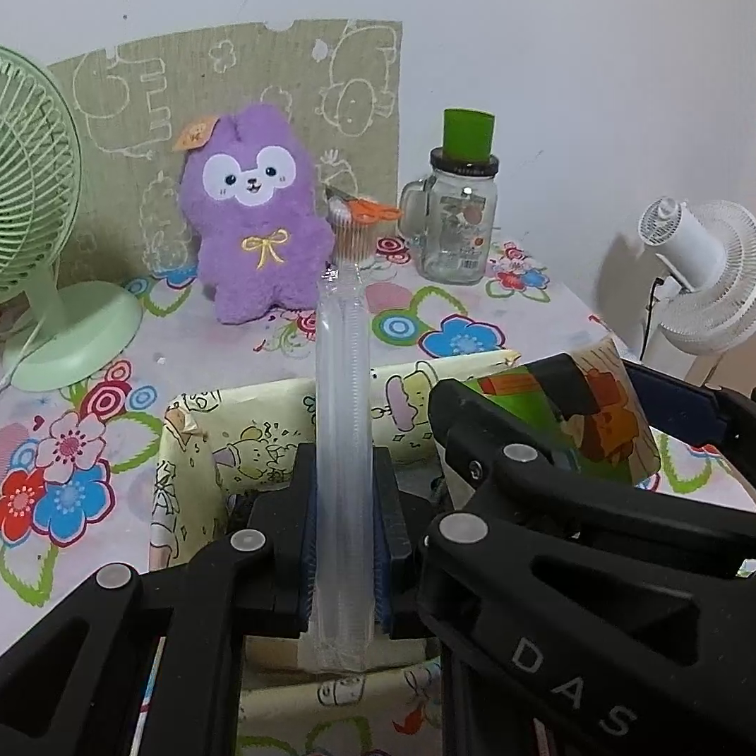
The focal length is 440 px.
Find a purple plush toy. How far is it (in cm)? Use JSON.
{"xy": [247, 190], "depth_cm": 38.1}
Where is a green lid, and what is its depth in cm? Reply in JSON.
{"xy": [466, 133], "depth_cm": 36.9}
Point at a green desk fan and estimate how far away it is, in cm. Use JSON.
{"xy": [0, 209], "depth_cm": 21.8}
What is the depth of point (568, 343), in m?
0.38
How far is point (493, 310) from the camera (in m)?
0.43
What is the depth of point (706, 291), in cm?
51.5
